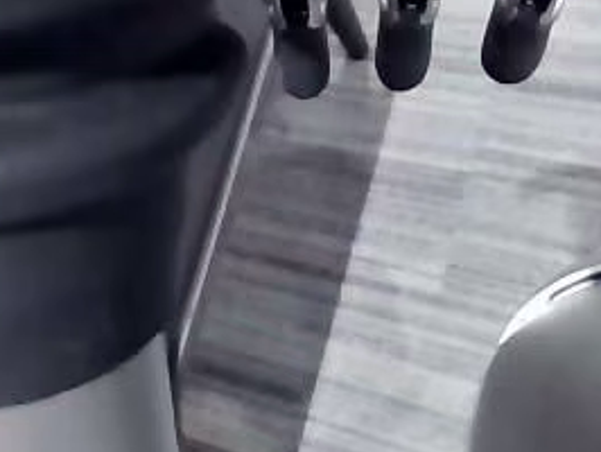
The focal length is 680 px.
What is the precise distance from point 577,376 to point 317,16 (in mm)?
111

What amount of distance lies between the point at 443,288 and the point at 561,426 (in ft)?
1.357

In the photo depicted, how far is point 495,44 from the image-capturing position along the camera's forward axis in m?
0.154

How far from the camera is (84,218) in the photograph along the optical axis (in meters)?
0.066

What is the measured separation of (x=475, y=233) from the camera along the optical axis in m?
0.572

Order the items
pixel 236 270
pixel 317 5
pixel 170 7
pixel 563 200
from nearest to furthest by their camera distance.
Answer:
pixel 170 7
pixel 317 5
pixel 563 200
pixel 236 270

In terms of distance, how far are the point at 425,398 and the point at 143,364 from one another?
0.520 meters

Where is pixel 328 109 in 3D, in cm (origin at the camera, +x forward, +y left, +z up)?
(64.9, -2.6, 11.2)

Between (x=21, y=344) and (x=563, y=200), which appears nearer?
(x=21, y=344)

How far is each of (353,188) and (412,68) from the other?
45.3cm

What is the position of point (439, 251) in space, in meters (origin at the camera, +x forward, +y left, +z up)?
(0.583, -0.119, -0.023)

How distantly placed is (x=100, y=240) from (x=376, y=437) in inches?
21.66

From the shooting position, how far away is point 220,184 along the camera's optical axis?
672 mm

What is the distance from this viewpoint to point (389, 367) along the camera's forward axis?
1.926 feet

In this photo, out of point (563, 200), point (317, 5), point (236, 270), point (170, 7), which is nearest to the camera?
point (170, 7)

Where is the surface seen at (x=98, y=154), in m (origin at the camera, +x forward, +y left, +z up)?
(0.062, 0.018, 0.006)

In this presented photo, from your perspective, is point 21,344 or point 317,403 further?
point 317,403

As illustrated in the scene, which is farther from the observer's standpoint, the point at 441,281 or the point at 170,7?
the point at 441,281

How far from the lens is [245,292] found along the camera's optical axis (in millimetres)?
654

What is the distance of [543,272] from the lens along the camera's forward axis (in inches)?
21.46

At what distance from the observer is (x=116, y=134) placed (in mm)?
62

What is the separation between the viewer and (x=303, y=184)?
2.123 ft

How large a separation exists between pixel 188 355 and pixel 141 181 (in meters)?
0.621
